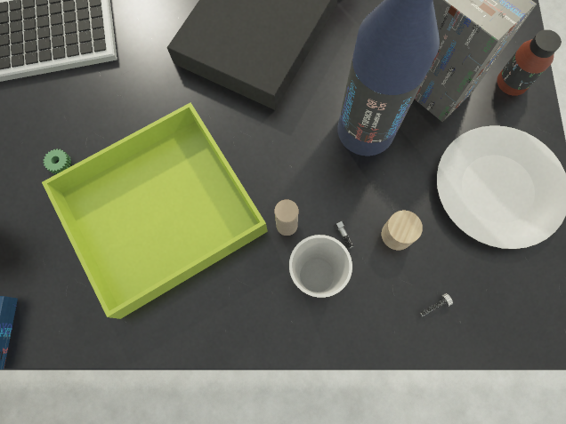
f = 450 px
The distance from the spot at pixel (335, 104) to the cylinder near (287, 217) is 0.200 meters.
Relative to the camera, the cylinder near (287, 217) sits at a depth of 0.495 meters.
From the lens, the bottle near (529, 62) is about 0.545 meters away.
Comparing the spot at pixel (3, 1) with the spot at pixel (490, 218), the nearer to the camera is the spot at pixel (490, 218).
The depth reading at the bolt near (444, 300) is 0.521 meters.
